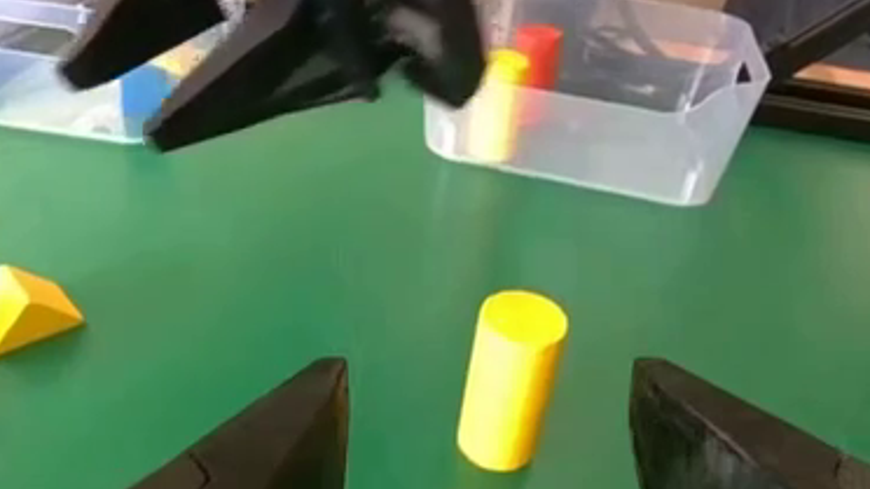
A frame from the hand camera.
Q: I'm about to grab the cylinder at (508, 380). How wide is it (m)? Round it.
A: 0.03 m
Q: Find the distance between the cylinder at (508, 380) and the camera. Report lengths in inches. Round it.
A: 10 in
